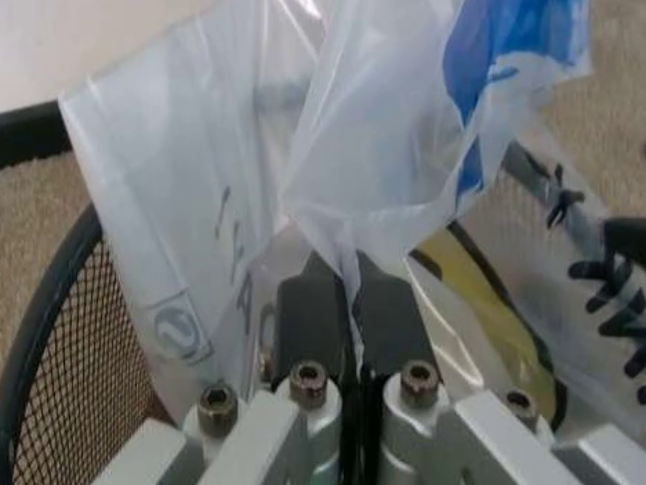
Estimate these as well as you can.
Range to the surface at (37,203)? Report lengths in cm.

Close to 42.9 centimeters.

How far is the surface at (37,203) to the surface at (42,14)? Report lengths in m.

My estimate is 0.144 meters.

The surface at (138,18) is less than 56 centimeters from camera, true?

yep

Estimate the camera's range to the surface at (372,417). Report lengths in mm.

Estimated at 93 millimeters.

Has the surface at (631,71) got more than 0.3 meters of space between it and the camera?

yep

